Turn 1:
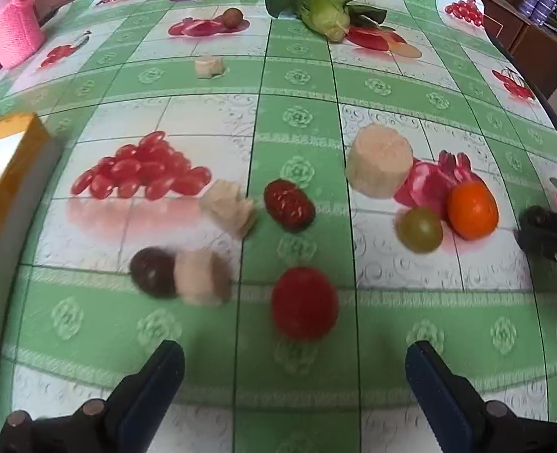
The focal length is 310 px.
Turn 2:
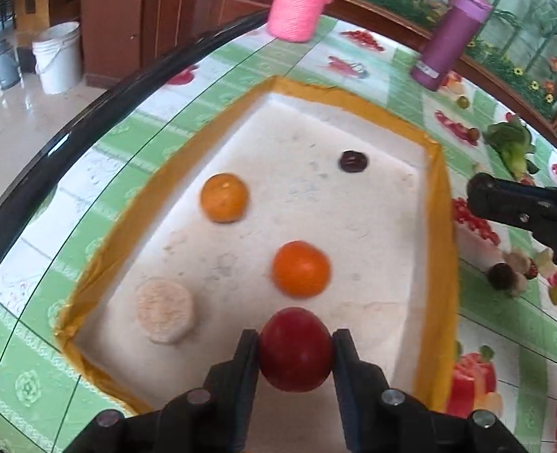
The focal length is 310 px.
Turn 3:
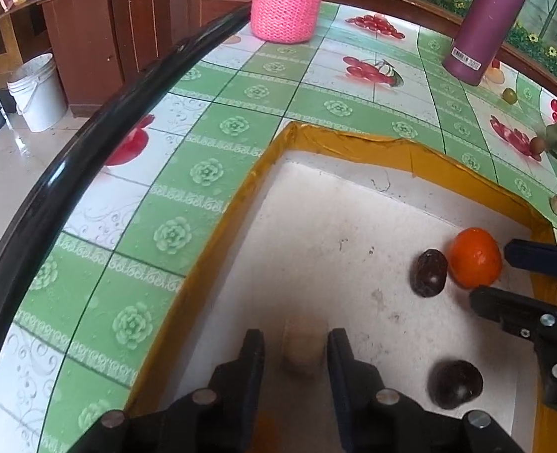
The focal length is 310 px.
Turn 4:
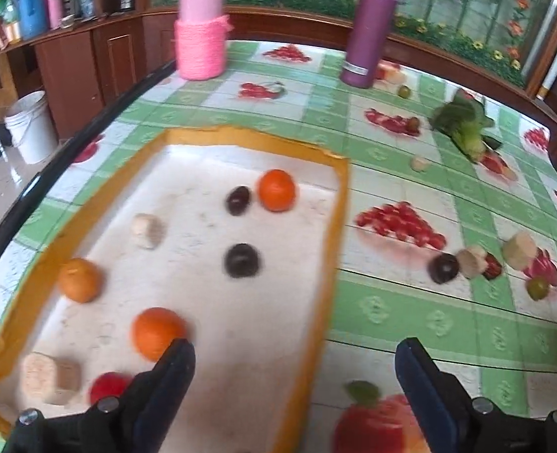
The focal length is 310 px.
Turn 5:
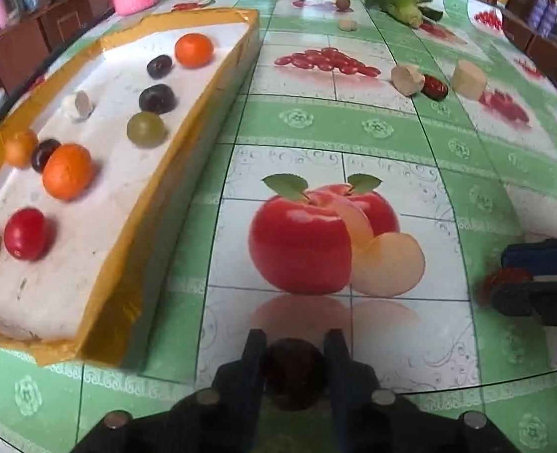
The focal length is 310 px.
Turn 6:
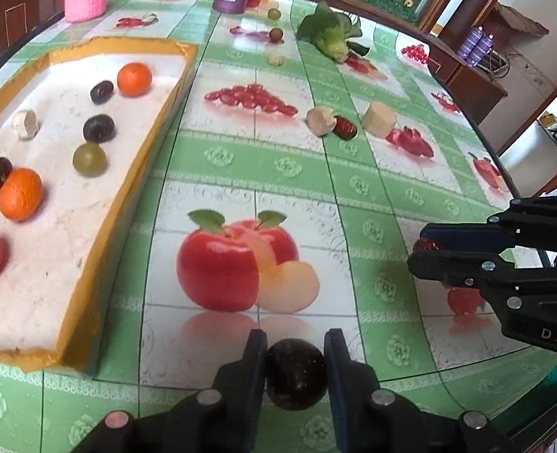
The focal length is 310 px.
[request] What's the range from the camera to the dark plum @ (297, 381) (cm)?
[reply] 9.8 centimetres
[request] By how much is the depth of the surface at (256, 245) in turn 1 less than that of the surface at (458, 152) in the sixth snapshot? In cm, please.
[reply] 24.2 centimetres
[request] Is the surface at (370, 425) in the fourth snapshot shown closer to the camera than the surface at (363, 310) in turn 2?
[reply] Yep
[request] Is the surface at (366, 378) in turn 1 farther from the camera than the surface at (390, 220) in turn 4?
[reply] Nope
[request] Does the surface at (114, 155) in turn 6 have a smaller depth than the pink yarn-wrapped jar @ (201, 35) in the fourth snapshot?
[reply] Yep
